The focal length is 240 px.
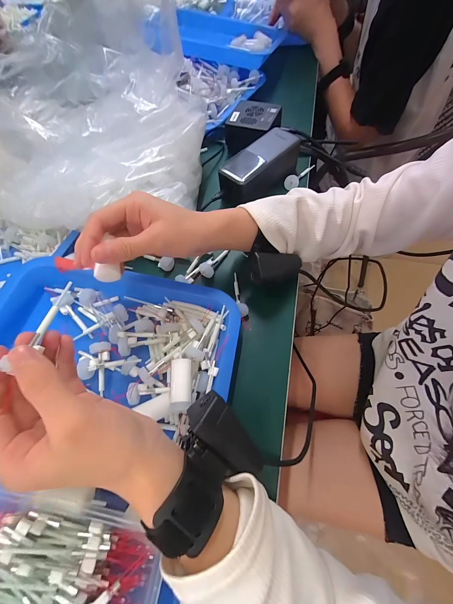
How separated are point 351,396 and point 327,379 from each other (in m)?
0.04

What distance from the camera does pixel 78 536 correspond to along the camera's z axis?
0.559 feet

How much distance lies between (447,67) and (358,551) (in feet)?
3.16

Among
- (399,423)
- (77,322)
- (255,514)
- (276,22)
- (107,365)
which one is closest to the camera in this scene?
(255,514)

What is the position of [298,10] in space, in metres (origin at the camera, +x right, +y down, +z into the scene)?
(0.152, -0.613, 0.505)

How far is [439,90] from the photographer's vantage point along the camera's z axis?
1.664 ft

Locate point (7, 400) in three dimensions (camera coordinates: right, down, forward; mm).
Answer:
(-140, 63, 153)

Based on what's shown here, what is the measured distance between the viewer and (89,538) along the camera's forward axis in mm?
168

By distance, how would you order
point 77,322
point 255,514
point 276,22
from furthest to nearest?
point 276,22 → point 77,322 → point 255,514

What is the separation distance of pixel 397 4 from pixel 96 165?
57.3 centimetres

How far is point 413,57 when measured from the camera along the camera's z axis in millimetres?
459

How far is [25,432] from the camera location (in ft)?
0.49

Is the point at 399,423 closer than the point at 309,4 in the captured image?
Yes

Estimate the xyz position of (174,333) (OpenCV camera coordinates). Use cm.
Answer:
(-5.8, 3.5, 26.7)

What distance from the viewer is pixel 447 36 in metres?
0.42

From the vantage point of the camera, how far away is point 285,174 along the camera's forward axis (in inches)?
15.20

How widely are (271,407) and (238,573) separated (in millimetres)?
141

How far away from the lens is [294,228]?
0.853 feet

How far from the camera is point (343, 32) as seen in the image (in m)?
0.64

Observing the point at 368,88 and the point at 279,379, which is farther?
the point at 368,88

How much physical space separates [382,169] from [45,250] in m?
0.86

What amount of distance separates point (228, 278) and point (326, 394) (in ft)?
0.92

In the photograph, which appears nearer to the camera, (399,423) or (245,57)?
(399,423)
